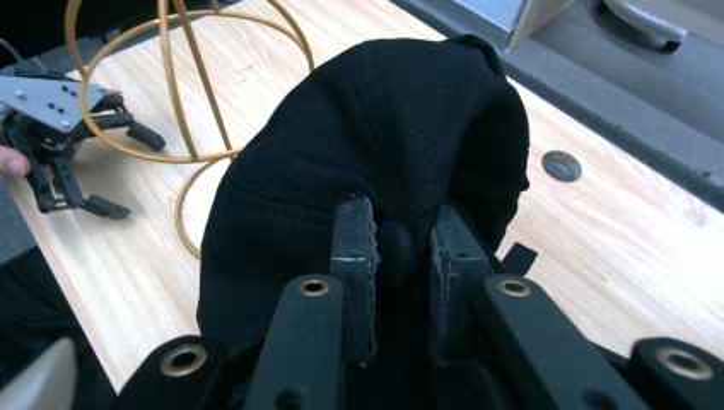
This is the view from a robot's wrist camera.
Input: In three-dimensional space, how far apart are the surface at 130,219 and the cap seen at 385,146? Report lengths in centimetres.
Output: Roughly 39.0 cm in a straight line.
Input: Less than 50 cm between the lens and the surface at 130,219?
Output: Yes.
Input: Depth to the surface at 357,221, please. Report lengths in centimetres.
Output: That's 9.3 cm.
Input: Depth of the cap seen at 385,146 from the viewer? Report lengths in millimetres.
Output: Somewhere near 107 mm.
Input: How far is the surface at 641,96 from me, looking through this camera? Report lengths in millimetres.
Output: Approximately 1443 mm.
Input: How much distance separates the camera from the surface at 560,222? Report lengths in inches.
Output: It's roughly 16.5 in from the lens.
